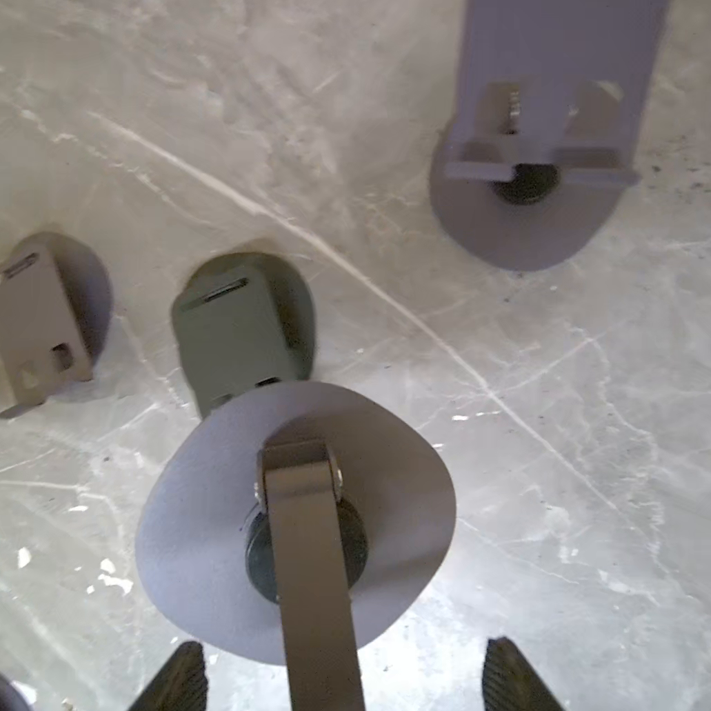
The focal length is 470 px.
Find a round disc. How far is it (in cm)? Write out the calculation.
Position in the image: (521, 236)
Edges: (430, 189), (592, 236)
Apparent size = sqrt((592 - 430)^2 + (236 - 189)^2) = 169 px
Real size ≈ 7.7 cm
Depth = focal length * real size / apparent size = 470 * 7.7 / 169 = 21.4 cm
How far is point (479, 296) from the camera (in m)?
0.23
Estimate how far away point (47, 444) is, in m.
0.30
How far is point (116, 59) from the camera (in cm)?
26.5
